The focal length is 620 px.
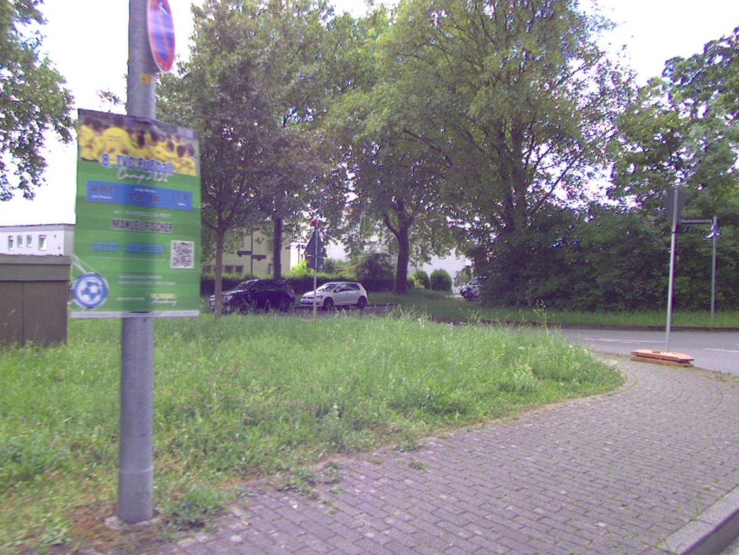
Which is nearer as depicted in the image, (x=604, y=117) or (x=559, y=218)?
(x=559, y=218)

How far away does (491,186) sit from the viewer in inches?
931

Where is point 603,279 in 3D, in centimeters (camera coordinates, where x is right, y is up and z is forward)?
(815, -7, 2328)

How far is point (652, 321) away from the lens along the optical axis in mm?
20784

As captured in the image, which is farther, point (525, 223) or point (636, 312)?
point (525, 223)

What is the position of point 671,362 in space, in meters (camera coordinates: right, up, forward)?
(4.95, -1.35, 11.13)

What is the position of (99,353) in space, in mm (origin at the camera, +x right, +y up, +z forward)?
(-3304, -896, 7251)

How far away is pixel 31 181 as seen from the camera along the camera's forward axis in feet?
80.4

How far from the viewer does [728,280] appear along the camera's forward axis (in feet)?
76.4

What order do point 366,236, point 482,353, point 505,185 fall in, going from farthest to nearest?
point 366,236, point 505,185, point 482,353

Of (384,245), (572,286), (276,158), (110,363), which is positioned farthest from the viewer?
(384,245)

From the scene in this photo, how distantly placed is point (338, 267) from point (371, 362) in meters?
52.5

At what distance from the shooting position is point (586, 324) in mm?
21532

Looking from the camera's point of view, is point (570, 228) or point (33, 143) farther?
point (570, 228)

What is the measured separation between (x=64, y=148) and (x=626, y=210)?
22.2 metres

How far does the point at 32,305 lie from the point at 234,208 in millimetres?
17805

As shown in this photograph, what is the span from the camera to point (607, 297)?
77.4ft

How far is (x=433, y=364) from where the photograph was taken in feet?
23.2

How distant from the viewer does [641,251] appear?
909 inches

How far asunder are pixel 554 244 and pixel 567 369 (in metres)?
19.1

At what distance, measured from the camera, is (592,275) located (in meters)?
26.1

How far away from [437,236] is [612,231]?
25448 mm

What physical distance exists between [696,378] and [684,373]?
0.66 metres
